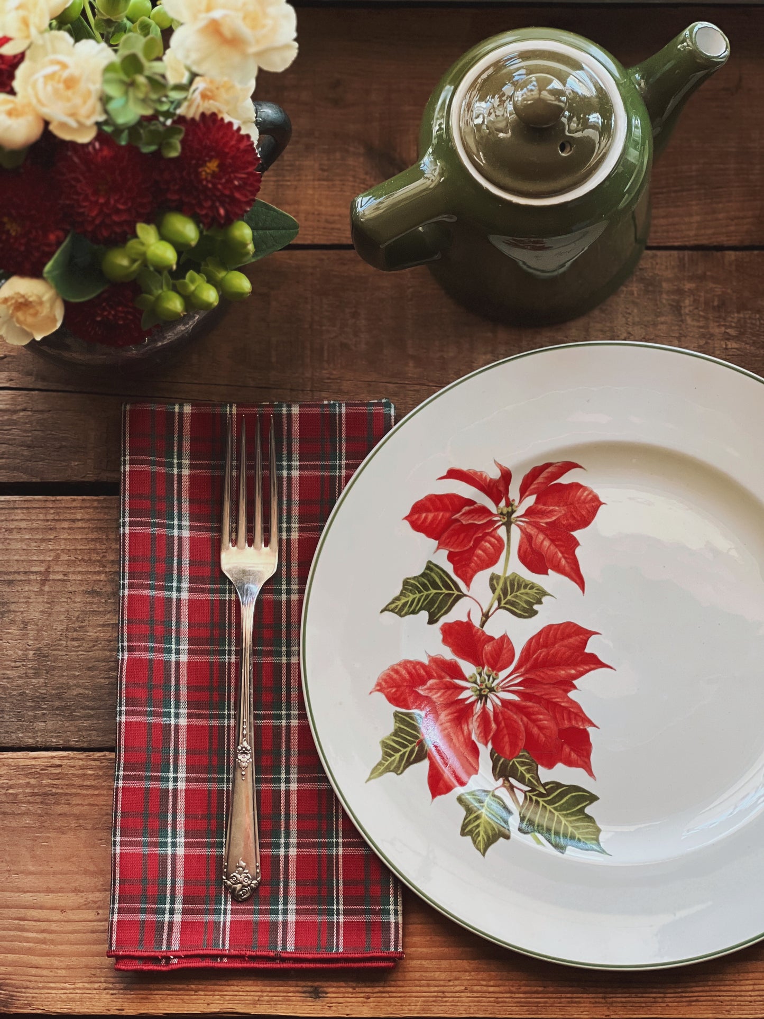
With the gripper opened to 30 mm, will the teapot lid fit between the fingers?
Nope.
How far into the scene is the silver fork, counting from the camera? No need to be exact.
Roughly 561 mm.
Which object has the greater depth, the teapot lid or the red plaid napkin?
The red plaid napkin.
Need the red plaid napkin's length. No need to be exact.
Roughly 231 mm.
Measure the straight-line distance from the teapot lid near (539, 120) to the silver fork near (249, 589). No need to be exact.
Roughly 220 mm.
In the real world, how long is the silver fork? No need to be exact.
Roughly 193 mm.
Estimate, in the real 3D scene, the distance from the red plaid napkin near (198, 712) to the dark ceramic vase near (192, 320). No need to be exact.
Roughly 161 mm.
